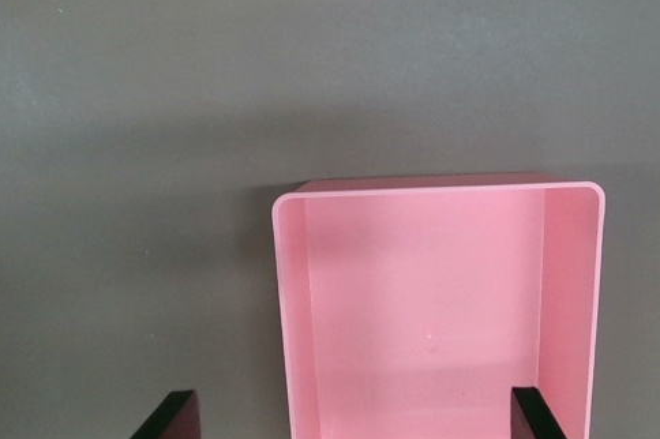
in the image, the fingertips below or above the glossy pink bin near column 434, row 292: Below.
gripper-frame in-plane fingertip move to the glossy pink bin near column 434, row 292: 2.2 inches right; 2.4 inches down.
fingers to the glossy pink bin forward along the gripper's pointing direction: 13.0 inches.
